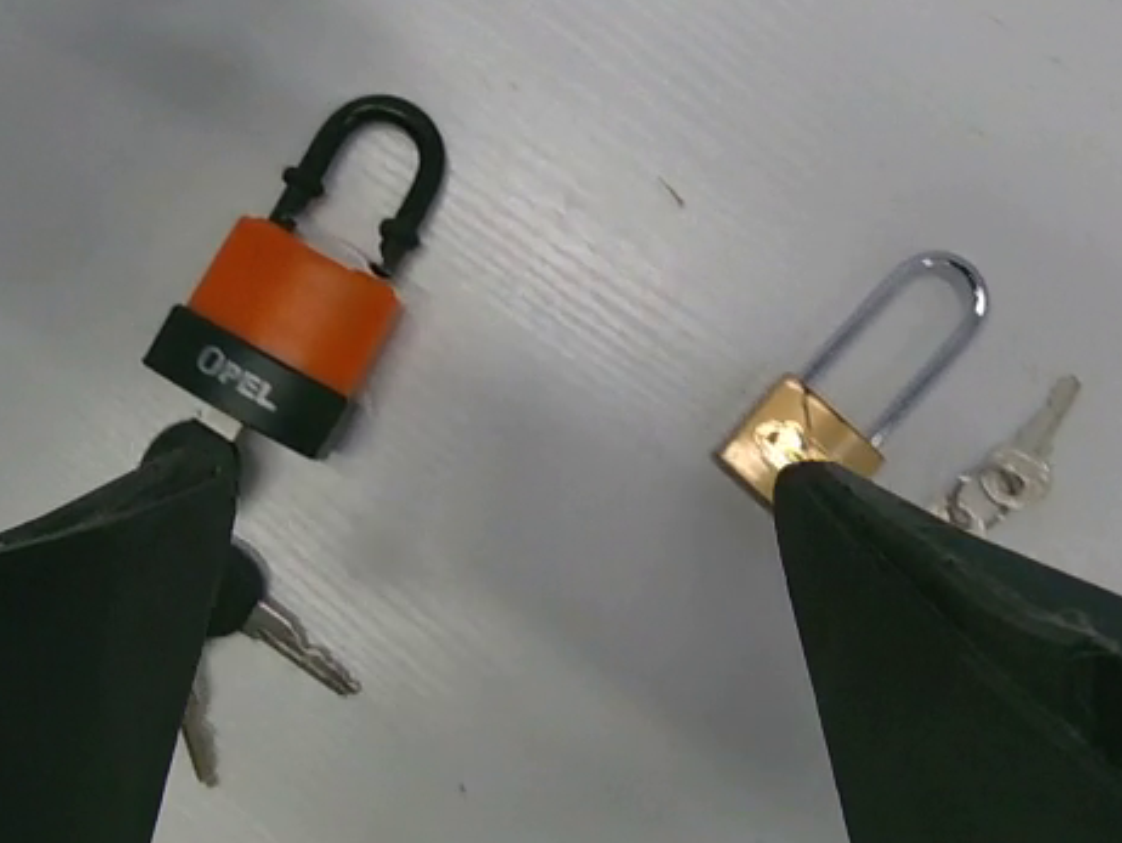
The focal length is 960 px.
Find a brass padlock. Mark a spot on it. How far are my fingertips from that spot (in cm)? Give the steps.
Where the fingertips would meet: pixel (500, 476), depth ≈ 14.9 cm
Brass padlock: pixel (795, 426), depth ≈ 21.9 cm
Ahead = object depth − fingertip depth = 21.9 − 14.9 = 7.0 cm
Right of the fingertips ≈ 6.7 cm
Down from the fingertips ≈ -0.3 cm
Total distance = √(ahead² + right² + down²) = √(7.0² + 6.7² + (-0.3)²) = 9.7 cm
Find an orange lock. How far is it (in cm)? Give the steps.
Location: (275, 341)
Edge pixels: (232, 414), (409, 104)
Span in the image = √((409 − 232)² + (414 − 104)²) = 357 px
Real span ≈ 8.4 cm
Distance = focal length × real span ÷ span in the image = 960 × 8.4 ÷ 357 = 22.6 cm
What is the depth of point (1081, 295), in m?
0.23
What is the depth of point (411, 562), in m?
0.23
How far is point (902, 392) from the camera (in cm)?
22.8
